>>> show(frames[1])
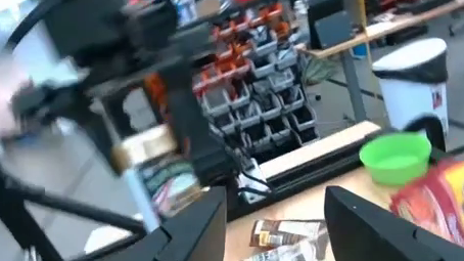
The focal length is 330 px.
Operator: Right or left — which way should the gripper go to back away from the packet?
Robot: Left.
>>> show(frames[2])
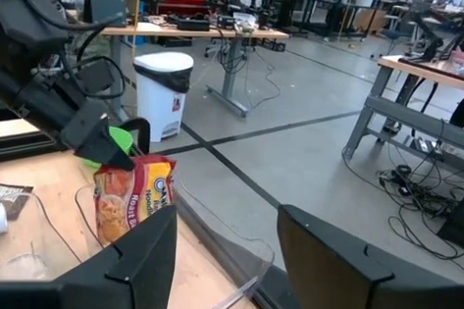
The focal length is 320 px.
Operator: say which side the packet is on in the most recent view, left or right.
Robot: Left.
